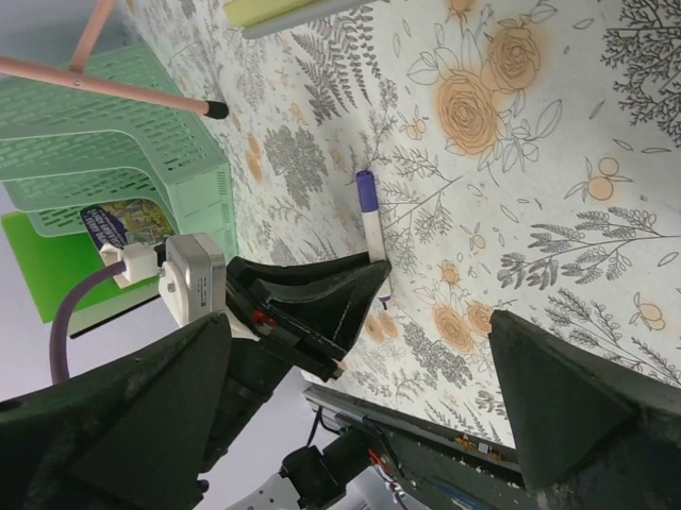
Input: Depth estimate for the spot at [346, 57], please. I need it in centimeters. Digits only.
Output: 29.8
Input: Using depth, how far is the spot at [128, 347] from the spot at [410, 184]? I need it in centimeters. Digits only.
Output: 78.5
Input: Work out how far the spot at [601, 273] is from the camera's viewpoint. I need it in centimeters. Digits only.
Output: 20.8
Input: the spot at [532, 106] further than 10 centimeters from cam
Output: Yes.
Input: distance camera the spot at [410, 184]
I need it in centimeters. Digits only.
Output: 30.4
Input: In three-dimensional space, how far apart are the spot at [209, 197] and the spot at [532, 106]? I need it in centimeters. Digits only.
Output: 54.6
